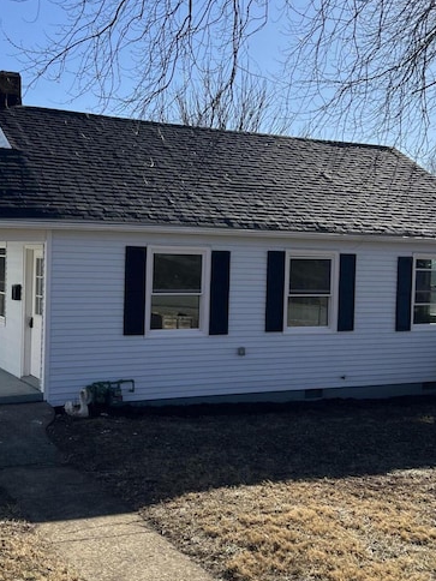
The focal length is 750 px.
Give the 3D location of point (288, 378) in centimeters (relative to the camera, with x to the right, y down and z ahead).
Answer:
(121, 150, 1289)

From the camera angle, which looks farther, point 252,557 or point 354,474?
point 354,474

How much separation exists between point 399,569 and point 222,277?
697 cm

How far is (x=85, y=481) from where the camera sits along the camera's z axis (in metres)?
7.71

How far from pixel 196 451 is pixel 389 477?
2.24m

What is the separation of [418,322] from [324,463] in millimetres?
6287

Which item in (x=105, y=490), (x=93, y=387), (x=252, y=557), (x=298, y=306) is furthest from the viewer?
(x=298, y=306)

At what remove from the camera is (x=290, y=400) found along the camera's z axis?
12936 millimetres

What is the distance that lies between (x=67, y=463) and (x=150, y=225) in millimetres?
4099

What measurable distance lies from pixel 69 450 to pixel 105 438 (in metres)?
0.66

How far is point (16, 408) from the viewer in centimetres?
1044

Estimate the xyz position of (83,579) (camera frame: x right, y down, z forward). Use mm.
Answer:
(-932, 1996, 5172)

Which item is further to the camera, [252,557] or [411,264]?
[411,264]

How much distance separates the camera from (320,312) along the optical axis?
13.3 meters

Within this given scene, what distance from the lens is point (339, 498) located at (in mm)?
7425

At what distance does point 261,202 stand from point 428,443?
4.91 m

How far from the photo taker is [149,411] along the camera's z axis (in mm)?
11270

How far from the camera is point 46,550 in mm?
5661

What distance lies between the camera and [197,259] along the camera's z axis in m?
12.0

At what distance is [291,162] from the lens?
15.2 m

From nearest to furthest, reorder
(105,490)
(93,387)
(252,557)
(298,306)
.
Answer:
1. (252,557)
2. (105,490)
3. (93,387)
4. (298,306)

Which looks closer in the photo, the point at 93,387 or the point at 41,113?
the point at 93,387

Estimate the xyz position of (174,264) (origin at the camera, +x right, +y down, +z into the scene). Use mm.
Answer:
(-688, -413, 11826)
